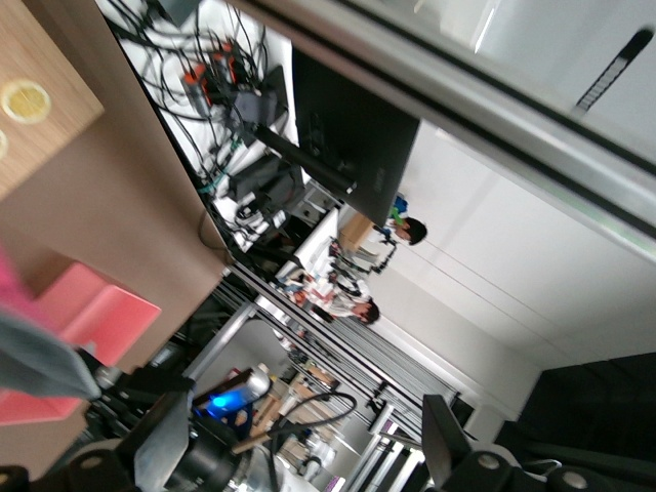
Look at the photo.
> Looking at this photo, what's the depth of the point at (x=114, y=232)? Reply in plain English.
The z-distance from the camera to the point at (x=114, y=232) is 34.5 inches.
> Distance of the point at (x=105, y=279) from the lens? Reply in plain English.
As far as I can tell, the point at (x=105, y=279) is 32.8 inches from the camera.
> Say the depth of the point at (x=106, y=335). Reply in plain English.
The distance between the camera and the point at (x=106, y=335) comes out to 39.5 inches.
